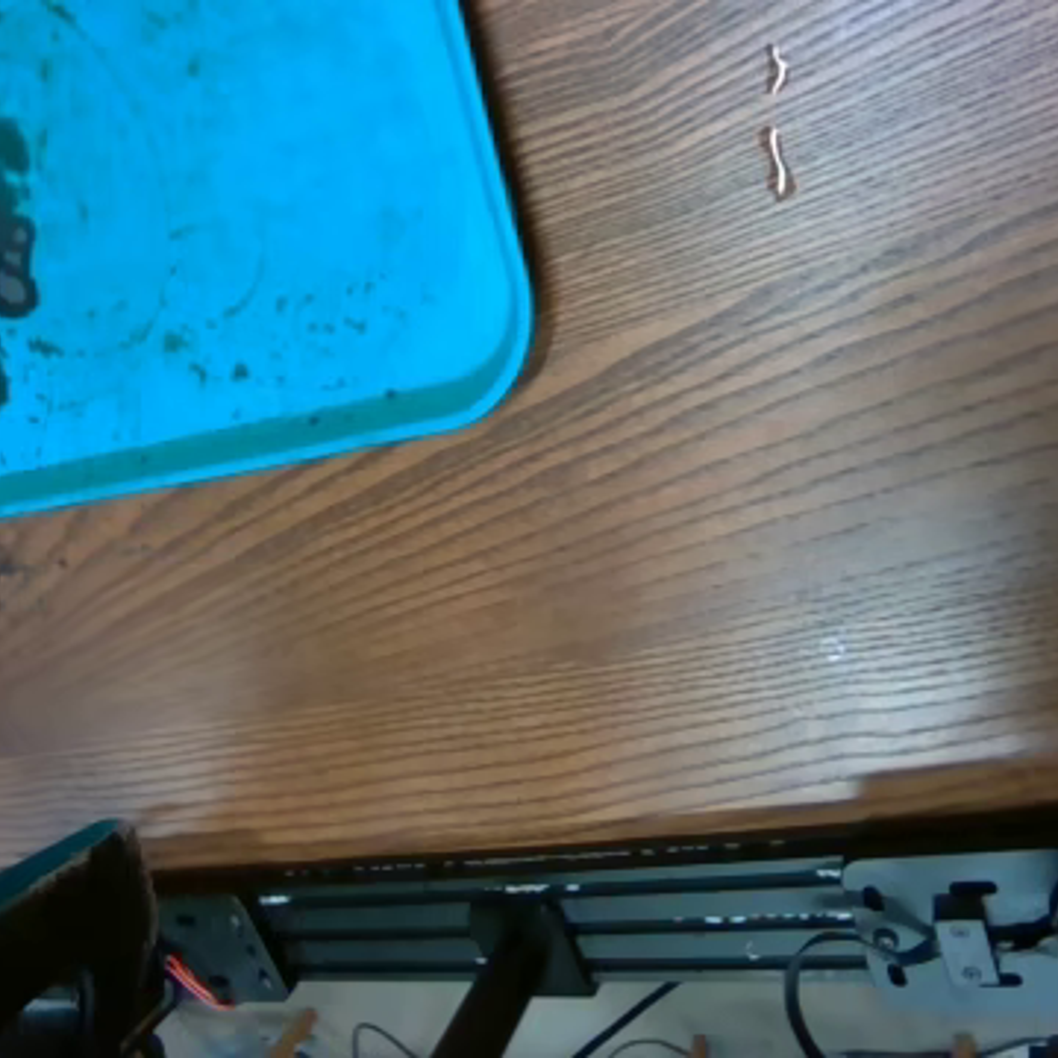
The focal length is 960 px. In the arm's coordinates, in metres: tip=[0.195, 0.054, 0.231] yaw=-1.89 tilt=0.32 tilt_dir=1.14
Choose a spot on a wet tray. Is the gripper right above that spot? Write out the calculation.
Wet tray: pixel (113, 239)
Spot straight below the gripper: (844, 362)
Offset right in the image ≈ -0.289 m
Offset up in the image ≈ 0.028 m
Image right, in the arm's axes = (cos(yaw), sin(yaw)) = (cos(-1.89), sin(-1.89)) = (-0.314, -0.949)
Image up, in the arm's axes = (-sin(yaw), cos(yaw)) = (0.949, -0.314)
Move = offset right * image right + offset up * image up = -0.289 * (-0.314, -0.949) + 0.028 * (0.949, -0.314) = (0.117, 0.265) m
Target = tip + move = (0.195, 0.054) + (0.117, 0.265) = (0.312, 0.319) m
Distance to move = sqrt(0.117^2 + 0.265^2) = 0.290 m
Lined up (within 0.02 m)? 0.290 >= 0.02, so no
